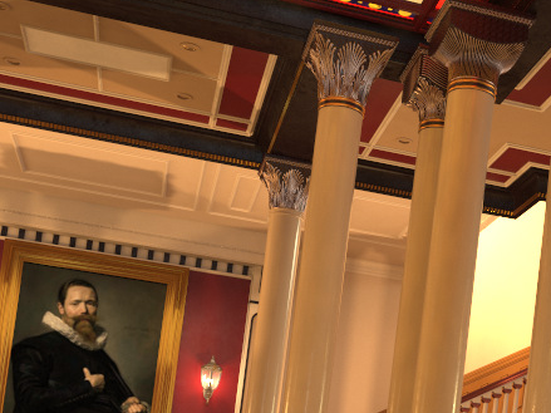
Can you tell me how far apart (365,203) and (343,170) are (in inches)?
228

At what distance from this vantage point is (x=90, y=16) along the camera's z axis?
409 inches

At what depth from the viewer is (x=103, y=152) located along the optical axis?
14.2m

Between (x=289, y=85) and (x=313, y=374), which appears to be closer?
(x=313, y=374)

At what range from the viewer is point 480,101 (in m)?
8.24

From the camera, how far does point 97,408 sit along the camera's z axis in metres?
16.0

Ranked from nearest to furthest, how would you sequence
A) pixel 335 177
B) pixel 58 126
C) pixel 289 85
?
pixel 335 177 < pixel 289 85 < pixel 58 126

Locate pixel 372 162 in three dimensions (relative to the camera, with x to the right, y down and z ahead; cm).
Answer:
(106, -49, 1263)

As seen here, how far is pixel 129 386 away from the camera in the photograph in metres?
16.2

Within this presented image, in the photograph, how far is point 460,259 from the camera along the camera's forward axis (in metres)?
7.90

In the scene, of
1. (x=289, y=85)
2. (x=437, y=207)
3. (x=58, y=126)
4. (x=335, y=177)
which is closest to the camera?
(x=437, y=207)

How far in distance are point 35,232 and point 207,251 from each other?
7.90 ft

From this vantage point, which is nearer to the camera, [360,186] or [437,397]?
[437,397]

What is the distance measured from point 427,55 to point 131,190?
7208 mm

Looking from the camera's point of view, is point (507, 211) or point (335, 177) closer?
point (335, 177)

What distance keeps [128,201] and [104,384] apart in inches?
102

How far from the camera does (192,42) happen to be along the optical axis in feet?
34.5

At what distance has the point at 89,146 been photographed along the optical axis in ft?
46.0

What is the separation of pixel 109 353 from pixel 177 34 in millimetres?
6997

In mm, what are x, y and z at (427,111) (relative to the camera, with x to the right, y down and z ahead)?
(1202, -761, 9140)

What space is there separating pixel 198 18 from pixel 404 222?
6447 mm

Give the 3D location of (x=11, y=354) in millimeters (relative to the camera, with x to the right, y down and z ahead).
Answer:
(-3672, 2104, 16094)

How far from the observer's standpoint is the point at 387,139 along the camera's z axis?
1199cm
